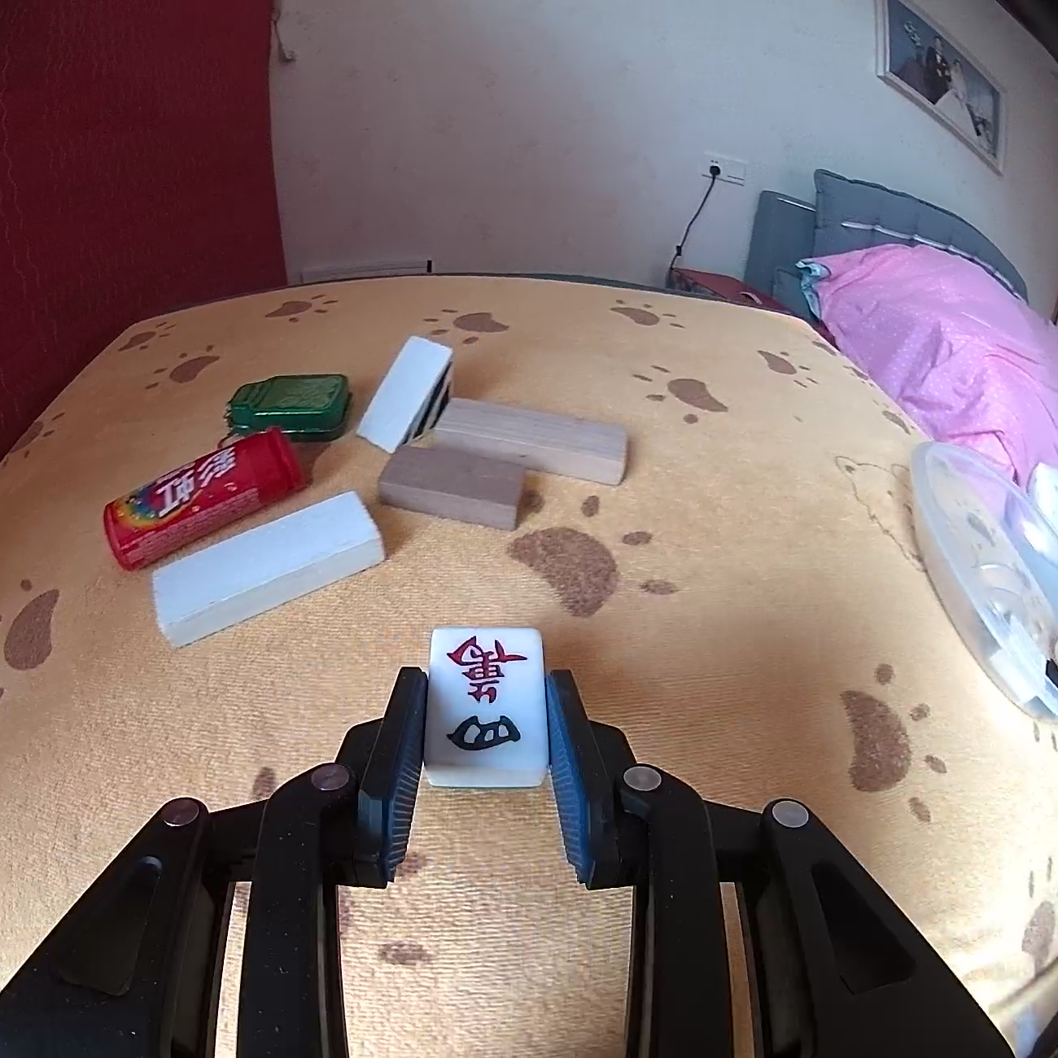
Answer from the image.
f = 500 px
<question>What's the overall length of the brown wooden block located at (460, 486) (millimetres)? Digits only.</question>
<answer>59</answer>
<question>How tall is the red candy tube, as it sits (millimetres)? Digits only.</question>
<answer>28</answer>
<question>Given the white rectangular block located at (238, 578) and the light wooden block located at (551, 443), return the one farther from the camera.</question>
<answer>light wooden block</answer>
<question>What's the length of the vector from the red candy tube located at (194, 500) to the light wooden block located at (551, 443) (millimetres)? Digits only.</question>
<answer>157</answer>
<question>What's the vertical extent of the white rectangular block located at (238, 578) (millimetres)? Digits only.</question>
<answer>15</answer>
